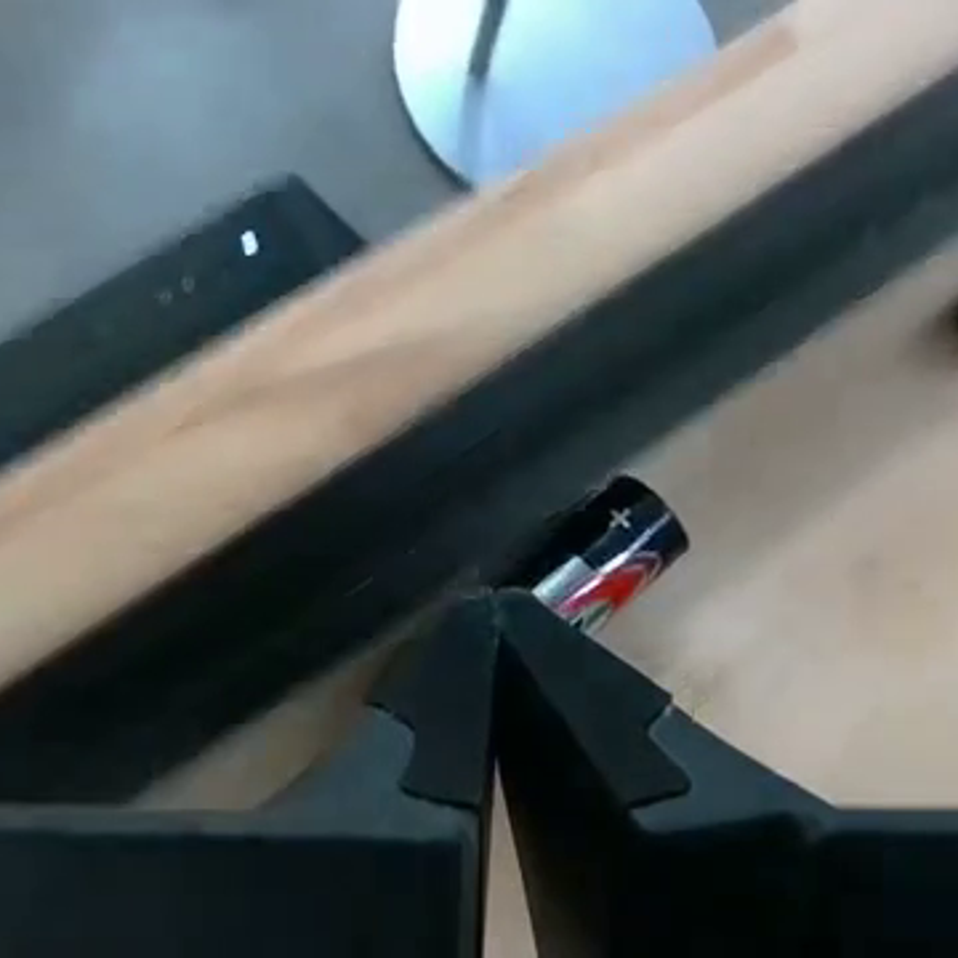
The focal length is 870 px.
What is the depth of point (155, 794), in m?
0.097
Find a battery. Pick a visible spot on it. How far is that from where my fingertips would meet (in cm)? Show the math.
Where the fingertips would meet: pixel (502, 638), depth ≈ 11.0 cm
Battery: pixel (610, 557), depth ≈ 10.0 cm
Ahead = object depth − fingertip depth = 10.0 − 11.0 = -1.0 cm
Right of the fingertips ≈ 1.2 cm
Down from the fingertips ≈ -1.1 cm
Total distance = √(ahead² + right² + down²) = √((-1.0)² + 1.2² + (-1.1)²) = 1.9 cm
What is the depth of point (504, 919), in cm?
10.7
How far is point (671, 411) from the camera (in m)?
0.103
